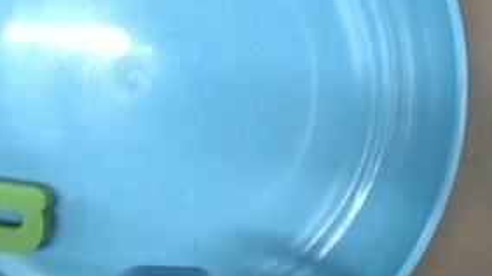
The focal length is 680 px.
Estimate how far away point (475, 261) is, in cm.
22.5
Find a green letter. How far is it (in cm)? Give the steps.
Location: (35, 219)
Edges: (10, 250), (15, 182)
Size in pixels = √((15 − 10)² + (250 − 182)²) = 68 px
True size ≈ 2.2 cm
Distance = focal length × true size ÷ size in pixels = 680 × 2.2 ÷ 68 = 22.0 cm
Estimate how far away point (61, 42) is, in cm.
22.3
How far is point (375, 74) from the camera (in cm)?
21.3
